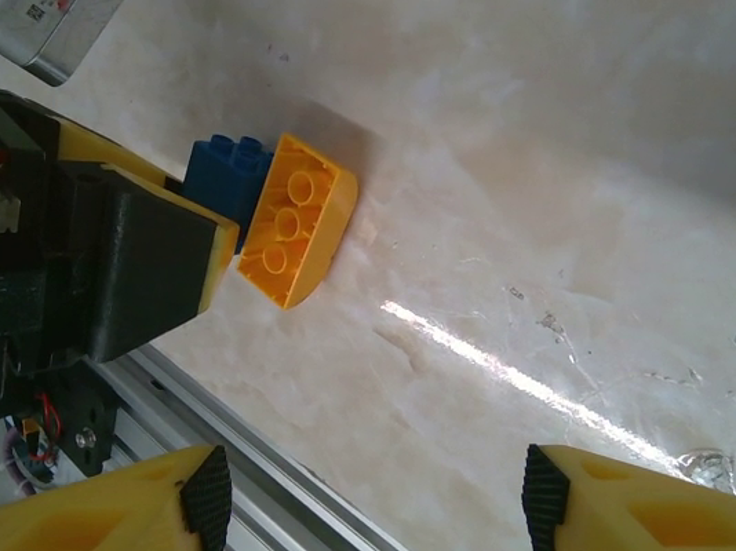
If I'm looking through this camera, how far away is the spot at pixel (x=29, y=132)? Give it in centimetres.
Its depth is about 18.4 cm.
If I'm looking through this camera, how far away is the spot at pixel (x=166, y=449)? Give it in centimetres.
Its depth is about 32.8 cm.
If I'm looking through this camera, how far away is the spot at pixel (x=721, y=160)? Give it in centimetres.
Its depth is about 14.9 cm.
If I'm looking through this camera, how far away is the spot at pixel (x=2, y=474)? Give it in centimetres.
Its depth is about 48.8 cm.
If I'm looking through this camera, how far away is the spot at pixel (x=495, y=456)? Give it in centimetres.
Its depth is about 20.3 cm.
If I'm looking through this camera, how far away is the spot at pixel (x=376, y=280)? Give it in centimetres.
Its depth is about 22.0 cm.
